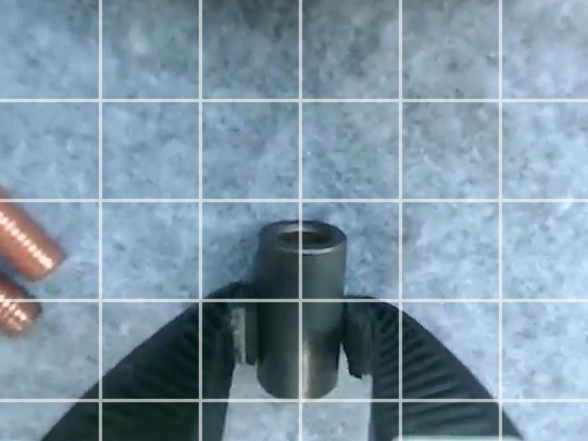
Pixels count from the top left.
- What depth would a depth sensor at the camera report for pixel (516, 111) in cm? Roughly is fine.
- approx. 10 cm
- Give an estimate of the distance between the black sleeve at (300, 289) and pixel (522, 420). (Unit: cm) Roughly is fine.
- approx. 7 cm
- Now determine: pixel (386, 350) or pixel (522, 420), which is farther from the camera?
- pixel (522, 420)
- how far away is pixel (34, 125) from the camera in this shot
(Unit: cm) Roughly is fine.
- approx. 11 cm
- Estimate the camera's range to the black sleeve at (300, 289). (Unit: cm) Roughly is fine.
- approx. 10 cm
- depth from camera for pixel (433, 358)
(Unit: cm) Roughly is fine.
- approx. 10 cm
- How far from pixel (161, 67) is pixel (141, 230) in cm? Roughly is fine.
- approx. 3 cm
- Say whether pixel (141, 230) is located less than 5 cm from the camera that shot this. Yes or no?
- no
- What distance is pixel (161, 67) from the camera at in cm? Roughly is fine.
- approx. 10 cm
